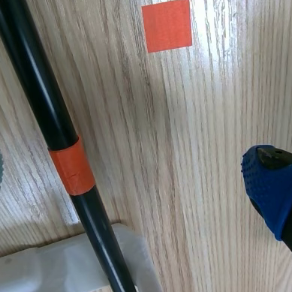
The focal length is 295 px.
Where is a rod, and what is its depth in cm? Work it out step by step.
Position in the image: (32, 79)
Edge pixels: (45, 139), (74, 127)
Apparent size = sqrt((74 - 45)**2 + (139 - 127)**2) = 31 px
Physical size ~ 1.1 cm
Depth = focal length * physical size / apparent size = 295 * 1.1 / 31 = 10.5 cm
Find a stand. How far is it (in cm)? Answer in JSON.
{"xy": [47, 282], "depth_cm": 14.7}
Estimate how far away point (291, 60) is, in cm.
14.7
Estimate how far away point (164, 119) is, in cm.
14.6
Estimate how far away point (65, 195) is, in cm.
15.5
